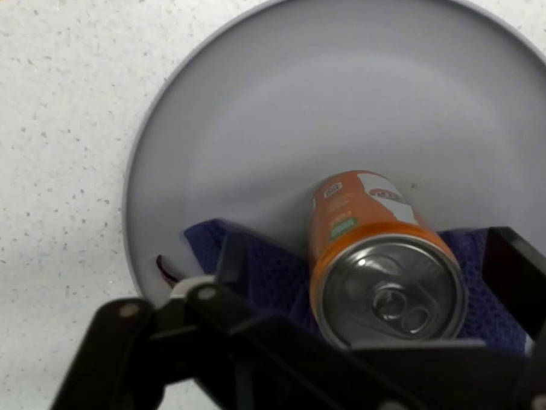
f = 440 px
what is distance of the spot at pixel column 62, row 322 to the camera
Measure in mm. Answer in a sentence.
Answer: The depth is 295 millimetres.
Depth of the spot at pixel column 402, row 104 from the viewer (mm)? Tell me briefly.
Answer: 238 millimetres, roughly.
the depth at the spot at pixel column 57, row 22 (mm)? Tell me briefly.
Answer: About 241 millimetres.
Tell me: the spot at pixel column 55, row 224 or the spot at pixel column 303, row 9, which is nearer the camera? Answer in a sentence.
Answer: It's the spot at pixel column 303, row 9.
